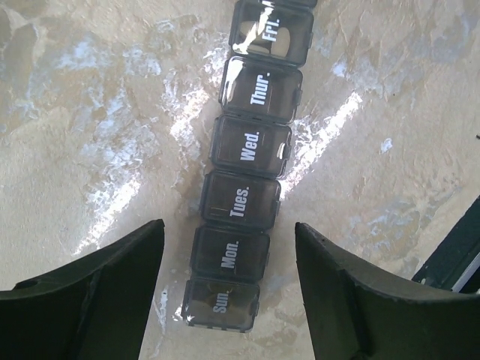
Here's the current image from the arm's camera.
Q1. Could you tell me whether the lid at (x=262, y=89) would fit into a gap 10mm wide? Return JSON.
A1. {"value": false}

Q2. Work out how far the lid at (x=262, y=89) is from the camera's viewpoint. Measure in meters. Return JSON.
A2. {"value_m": 0.145}

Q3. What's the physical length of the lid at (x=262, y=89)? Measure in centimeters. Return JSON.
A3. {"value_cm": 4.0}

